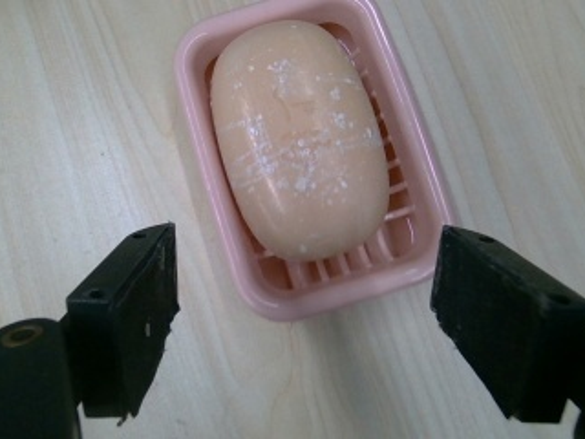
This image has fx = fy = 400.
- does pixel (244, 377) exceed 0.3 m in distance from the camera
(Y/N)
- N
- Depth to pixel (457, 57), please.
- 19.0 cm
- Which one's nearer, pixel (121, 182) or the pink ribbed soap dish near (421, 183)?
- the pink ribbed soap dish near (421, 183)
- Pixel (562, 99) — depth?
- 18.8 cm
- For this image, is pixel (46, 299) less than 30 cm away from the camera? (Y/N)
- Y
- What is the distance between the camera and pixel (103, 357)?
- 6.6 cm
